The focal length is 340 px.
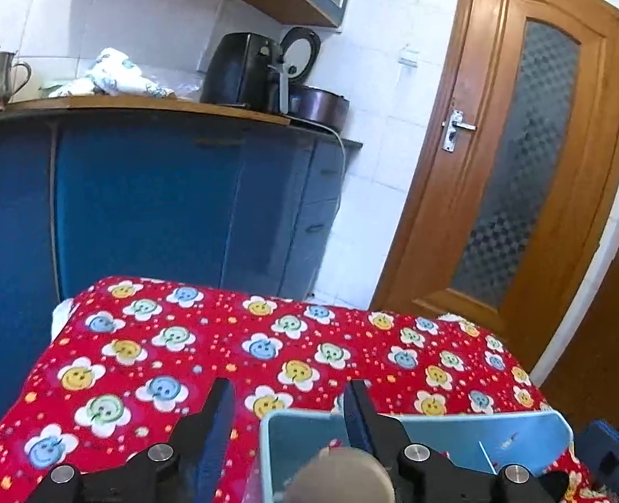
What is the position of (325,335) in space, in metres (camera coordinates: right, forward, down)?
(0.018, 0.367, 0.092)

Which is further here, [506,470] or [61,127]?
[61,127]

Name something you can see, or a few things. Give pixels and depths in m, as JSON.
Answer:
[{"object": "blue utensil caddy", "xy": [520, 438], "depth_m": 0.159}, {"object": "wooden spoon", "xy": [340, 498], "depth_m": 0.060}]

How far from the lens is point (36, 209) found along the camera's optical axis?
366mm

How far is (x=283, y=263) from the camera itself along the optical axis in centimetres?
125.2

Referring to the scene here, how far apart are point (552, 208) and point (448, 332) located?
3.604ft

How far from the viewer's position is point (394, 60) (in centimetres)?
127.9

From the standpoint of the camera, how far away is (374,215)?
4.877 feet

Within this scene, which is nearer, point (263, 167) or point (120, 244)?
point (120, 244)

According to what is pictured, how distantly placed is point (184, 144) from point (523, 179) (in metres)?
1.234

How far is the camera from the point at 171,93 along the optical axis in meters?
0.496

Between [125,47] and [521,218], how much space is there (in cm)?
155.8

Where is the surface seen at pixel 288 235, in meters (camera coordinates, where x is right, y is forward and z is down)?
(-0.074, 1.192, -0.056)

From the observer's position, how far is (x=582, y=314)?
1.066 meters

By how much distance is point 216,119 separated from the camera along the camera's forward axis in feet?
2.135

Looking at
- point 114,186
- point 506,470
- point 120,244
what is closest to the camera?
point 506,470

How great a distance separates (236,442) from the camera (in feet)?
0.683

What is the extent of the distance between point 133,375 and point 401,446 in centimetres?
23.6
